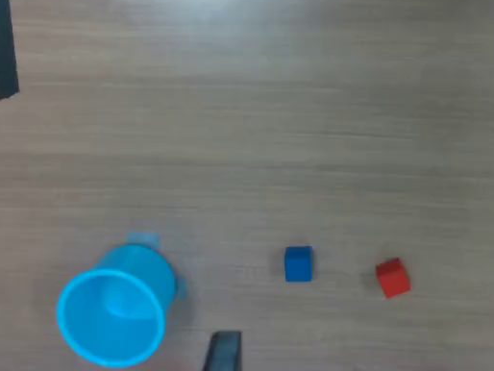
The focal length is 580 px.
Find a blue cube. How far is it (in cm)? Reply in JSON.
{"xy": [298, 264], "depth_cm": 56.3}
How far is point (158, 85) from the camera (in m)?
0.55
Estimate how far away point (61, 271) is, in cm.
61.0
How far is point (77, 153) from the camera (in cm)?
57.5
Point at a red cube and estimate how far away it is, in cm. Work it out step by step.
Location: (392, 277)
Opposite edges: (385, 260), (400, 294)
Span in the image = √((400 - 385)² + (294 - 260)²) = 37 px
Actual span ≈ 3.5 cm
Distance = focal length · actual span / span in the image = 580 · 3.5 / 37 = 54.9 cm
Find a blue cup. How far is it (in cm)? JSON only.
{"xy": [114, 308], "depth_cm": 61.1}
